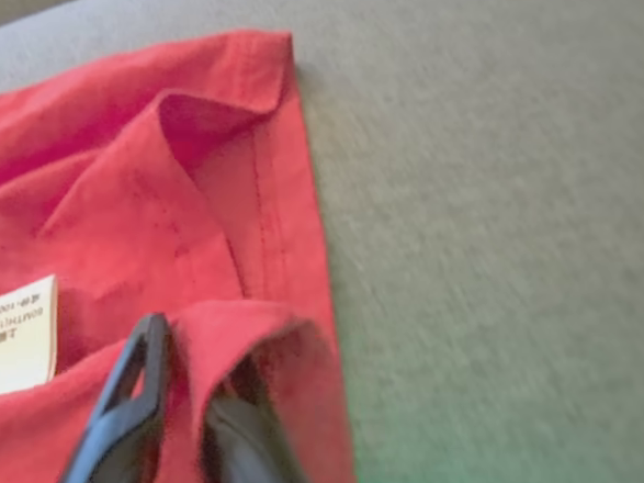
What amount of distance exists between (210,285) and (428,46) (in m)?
0.12

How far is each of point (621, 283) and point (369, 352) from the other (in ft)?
0.19

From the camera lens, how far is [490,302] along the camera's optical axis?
140 mm

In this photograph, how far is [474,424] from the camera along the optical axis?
123 millimetres

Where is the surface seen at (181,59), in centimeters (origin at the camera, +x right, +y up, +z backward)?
(-4.5, 5.9, -17.3)

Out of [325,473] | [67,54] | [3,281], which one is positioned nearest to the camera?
[325,473]

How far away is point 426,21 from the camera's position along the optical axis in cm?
20.7

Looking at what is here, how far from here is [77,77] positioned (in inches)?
6.55

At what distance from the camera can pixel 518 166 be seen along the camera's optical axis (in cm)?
16.3

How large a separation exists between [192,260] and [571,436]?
9.1 centimetres

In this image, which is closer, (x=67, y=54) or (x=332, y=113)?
(x=332, y=113)

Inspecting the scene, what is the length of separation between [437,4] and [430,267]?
11.2 cm

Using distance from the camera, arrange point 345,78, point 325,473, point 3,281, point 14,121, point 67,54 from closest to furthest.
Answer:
point 325,473 < point 3,281 < point 14,121 < point 345,78 < point 67,54

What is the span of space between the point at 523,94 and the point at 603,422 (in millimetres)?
97

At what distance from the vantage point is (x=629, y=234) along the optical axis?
150 millimetres

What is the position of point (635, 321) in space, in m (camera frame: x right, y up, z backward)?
(0.066, -0.018, -0.136)

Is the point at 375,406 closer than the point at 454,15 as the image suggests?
Yes

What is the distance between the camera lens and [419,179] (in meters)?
0.16

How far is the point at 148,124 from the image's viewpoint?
0.14 m

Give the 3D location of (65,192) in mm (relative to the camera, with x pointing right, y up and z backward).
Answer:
(-76, 15, -151)

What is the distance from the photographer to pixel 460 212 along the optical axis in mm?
155

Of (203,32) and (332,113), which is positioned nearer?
(332,113)

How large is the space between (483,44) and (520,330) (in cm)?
10.3
